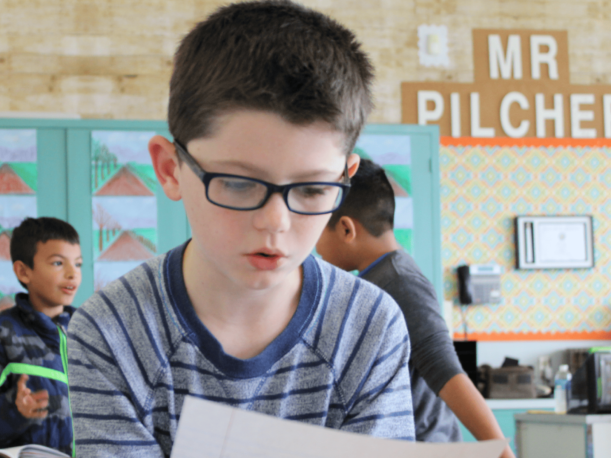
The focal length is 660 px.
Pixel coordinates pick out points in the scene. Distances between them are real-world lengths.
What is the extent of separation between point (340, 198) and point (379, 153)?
332cm

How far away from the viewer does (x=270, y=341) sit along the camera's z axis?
0.82 metres

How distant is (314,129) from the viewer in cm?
70

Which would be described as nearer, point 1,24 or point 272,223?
point 272,223

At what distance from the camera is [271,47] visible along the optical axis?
0.72 m

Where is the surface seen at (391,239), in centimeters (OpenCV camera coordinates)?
(24, 3, 186)

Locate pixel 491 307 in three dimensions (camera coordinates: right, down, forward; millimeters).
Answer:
(1305, 551, 4703)

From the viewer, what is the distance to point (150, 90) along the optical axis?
14.8ft

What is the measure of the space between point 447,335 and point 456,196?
3.41 m

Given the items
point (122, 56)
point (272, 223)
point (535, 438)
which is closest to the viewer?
point (272, 223)

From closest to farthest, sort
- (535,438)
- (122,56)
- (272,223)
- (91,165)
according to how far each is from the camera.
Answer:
(272,223) → (535,438) → (91,165) → (122,56)

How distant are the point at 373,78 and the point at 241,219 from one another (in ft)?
0.96

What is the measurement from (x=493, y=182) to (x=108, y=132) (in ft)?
8.88

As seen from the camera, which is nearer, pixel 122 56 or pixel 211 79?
pixel 211 79

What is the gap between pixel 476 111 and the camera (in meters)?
4.82

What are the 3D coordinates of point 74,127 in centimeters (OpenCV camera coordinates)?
(-132, -58, 374)

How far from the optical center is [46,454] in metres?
1.24

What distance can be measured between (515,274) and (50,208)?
3.16 m

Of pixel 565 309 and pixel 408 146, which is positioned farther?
pixel 565 309

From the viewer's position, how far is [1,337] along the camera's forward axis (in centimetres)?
203

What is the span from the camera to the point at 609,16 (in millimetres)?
5123

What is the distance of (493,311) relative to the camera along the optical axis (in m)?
4.71

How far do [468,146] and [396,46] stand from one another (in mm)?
892
